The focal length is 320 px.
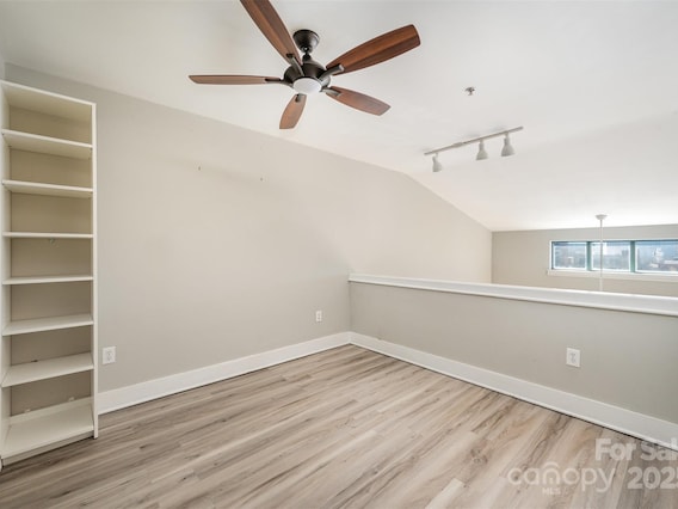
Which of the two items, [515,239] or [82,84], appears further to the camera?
[515,239]

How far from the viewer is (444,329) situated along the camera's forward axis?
298 centimetres

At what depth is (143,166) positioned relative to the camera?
244 centimetres

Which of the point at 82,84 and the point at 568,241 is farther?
the point at 568,241

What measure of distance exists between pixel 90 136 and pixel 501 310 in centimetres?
337

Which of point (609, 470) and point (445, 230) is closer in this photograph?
point (609, 470)

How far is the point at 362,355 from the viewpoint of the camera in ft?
11.4

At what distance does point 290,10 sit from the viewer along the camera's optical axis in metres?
1.53

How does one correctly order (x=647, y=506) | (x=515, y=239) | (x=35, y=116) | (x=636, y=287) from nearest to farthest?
1. (x=647, y=506)
2. (x=35, y=116)
3. (x=636, y=287)
4. (x=515, y=239)

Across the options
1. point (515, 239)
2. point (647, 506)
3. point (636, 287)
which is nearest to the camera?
point (647, 506)

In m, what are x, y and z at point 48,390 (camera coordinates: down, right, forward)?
(0.91, -1.94, 2.09)

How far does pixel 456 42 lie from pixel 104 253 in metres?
2.69

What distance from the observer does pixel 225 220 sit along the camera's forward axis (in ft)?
9.40

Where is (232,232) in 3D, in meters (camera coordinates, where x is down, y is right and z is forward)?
(-0.20, -0.99, 2.91)

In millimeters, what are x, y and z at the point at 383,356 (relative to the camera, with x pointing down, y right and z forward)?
(1111, 486, 3433)

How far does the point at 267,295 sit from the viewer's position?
3164mm

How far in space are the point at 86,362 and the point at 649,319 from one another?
3.54 metres

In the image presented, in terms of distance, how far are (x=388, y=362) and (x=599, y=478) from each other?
5.98 feet

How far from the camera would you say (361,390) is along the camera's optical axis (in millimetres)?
2663

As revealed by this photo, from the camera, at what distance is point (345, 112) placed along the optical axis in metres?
2.69

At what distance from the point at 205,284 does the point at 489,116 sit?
2.87 meters

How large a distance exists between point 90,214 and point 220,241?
0.94 m

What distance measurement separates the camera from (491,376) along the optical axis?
2.65 m
